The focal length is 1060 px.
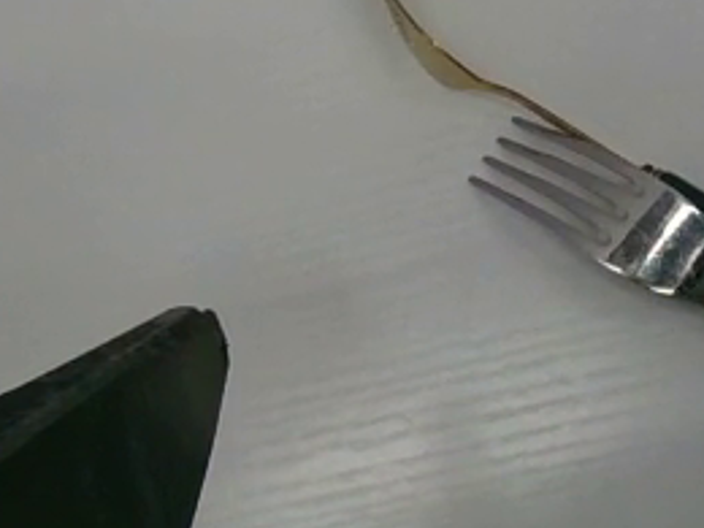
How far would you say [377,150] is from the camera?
278mm

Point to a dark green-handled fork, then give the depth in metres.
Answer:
[626,212], 0.258 metres

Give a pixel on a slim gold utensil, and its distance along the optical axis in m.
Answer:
(440, 63), 0.278 m

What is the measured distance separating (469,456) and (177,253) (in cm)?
9.2

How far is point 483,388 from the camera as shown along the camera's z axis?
10.22 inches

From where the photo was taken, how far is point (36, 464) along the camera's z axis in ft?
0.35

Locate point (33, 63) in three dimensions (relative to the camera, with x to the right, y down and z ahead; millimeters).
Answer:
(-85, -55, 306)

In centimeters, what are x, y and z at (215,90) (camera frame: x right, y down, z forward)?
(-3.5, -4.6, 29.2)

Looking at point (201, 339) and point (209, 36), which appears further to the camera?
point (209, 36)

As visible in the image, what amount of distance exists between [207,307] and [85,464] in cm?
16.6

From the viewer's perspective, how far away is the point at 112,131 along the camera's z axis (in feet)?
0.97

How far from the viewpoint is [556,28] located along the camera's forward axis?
272mm

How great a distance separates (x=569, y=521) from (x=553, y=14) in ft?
0.42

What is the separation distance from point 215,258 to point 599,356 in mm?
101

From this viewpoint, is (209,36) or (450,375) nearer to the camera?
(450,375)

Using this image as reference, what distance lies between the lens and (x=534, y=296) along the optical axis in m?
0.26

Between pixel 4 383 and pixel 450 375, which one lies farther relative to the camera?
pixel 4 383

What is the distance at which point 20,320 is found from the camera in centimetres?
29.2

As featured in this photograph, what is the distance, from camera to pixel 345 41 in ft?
0.94
